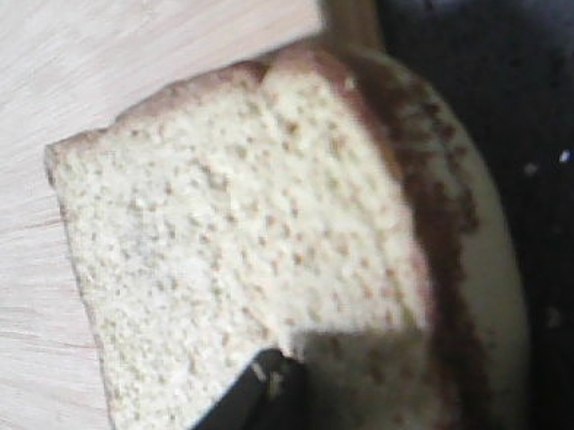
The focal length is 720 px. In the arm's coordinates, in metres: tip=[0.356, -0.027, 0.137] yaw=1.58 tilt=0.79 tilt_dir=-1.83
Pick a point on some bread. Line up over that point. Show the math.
Bread: at (301, 205)
Where the gripper would land: (411, 400)
Offset right in the picture ~ -0.011 m
Offset up in the picture ~ 0.032 m
Picture right, in the arm's axes = (cos(yaw), sin(yaw)) = (cos(1.58), sin(1.58)) = (-0.009, 1.000)
Picture up, in the arm's axes = (-sin(yaw), cos(yaw)) = (-1.000, -0.009)
Move = offset right * picture right + offset up * picture up = -0.011 * (-0.009, 1.000) + 0.032 * (-1.000, -0.009) = (-0.032, -0.011) m
Target = tip + move = (0.356, -0.027) + (-0.032, -0.011) = (0.324, -0.038) m
Length of the move = sqrt((-0.032)**2 + (-0.011)**2) = 0.034 m
Lined up before moving (within 0.02 m)? 0.034 >= 0.02, so no
